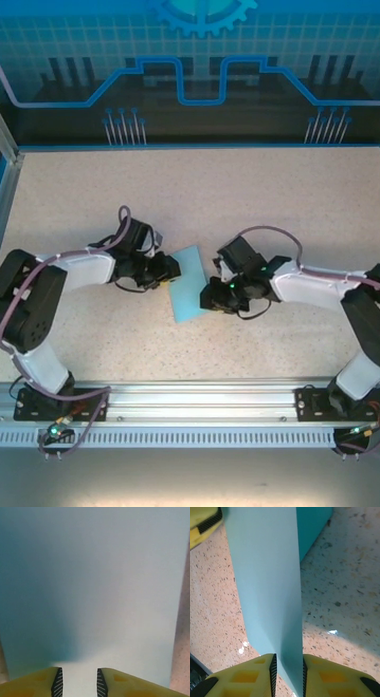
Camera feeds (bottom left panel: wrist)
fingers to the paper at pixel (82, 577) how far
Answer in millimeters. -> about 47 mm
